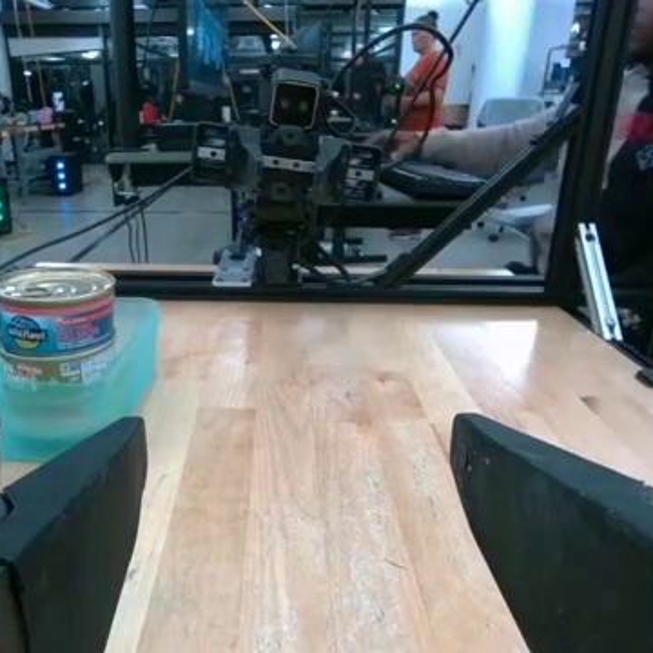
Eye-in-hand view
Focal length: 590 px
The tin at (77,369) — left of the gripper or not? Yes.
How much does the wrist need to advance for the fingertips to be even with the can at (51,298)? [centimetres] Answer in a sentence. To be level with the can at (51,298), the gripper must still advance 29.3 centimetres.
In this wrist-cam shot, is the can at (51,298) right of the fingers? No.
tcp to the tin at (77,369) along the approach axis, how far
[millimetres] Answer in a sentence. Looking down the gripper's axis, the fingertips are behind the tin at (77,369) by 285 millimetres.
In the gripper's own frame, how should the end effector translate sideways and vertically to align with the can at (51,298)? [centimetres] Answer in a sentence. The sideways and vertical offset from the gripper's axis to the can at (51,298) is 14.4 centimetres left and 6.0 centimetres down.
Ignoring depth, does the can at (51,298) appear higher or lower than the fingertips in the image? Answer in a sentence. In the image, the can at (51,298) appears higher than the fingertips.
